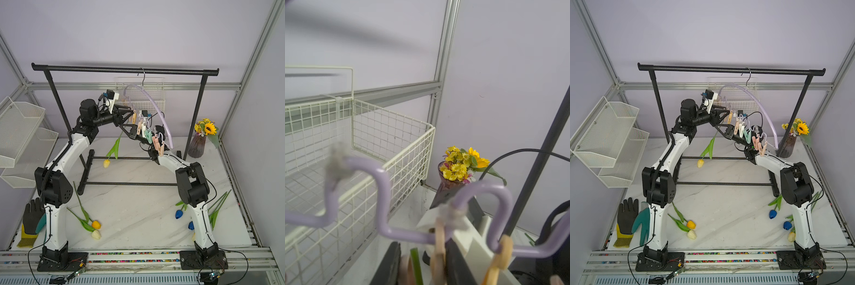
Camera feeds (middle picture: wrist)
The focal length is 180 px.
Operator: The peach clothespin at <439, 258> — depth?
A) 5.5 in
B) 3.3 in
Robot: B)
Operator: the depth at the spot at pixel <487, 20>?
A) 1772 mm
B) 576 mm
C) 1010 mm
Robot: B)
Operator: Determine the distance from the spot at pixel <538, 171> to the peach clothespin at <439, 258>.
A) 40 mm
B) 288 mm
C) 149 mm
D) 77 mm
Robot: B)
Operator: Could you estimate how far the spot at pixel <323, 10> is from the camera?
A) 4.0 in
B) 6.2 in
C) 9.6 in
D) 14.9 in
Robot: C)
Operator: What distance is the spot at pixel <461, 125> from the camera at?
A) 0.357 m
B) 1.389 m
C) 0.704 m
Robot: C)
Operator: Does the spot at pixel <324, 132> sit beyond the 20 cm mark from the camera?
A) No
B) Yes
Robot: B)
